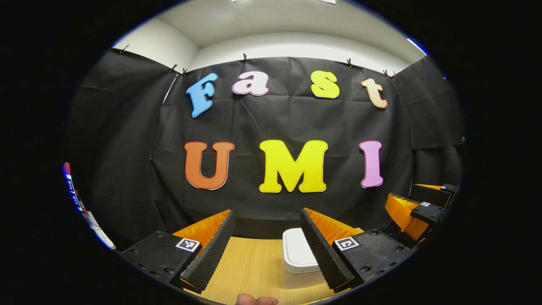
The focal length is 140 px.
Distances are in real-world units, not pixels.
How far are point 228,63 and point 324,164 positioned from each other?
3.286 ft

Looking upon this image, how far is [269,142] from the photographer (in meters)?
0.627

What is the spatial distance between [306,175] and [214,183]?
1.409 feet

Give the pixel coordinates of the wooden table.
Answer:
(250, 264)

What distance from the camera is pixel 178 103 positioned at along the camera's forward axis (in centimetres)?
64.2

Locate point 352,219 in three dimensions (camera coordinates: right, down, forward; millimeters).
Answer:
(445, 400, 557)

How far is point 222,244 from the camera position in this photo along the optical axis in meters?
0.087

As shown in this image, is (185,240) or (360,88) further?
(360,88)

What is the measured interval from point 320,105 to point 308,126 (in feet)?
0.569

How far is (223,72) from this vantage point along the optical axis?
2.391ft

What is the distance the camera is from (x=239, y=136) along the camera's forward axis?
2.092 feet

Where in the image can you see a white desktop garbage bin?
(299,259)

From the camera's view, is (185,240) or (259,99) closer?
(185,240)

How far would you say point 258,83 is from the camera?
0.701m

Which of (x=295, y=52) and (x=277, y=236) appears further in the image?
(x=295, y=52)

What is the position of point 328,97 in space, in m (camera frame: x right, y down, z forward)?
(0.346, -0.387, 0.686)

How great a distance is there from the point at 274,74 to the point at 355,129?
620 mm

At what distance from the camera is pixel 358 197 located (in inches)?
22.11

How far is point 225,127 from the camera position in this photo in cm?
64.7
